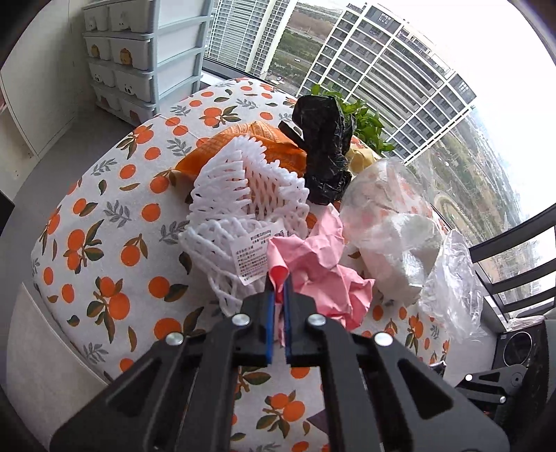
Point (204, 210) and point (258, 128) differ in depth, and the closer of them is point (204, 210).
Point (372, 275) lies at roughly 23 centimeters from the camera.
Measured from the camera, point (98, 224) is 16 centimeters away.
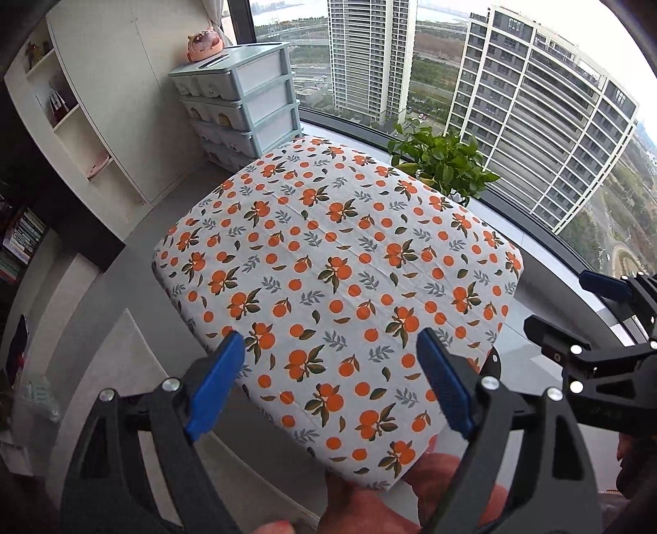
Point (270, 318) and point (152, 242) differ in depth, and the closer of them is point (270, 318).
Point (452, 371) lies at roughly 8 centimeters from the camera.
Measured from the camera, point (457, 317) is 37 centimeters away.
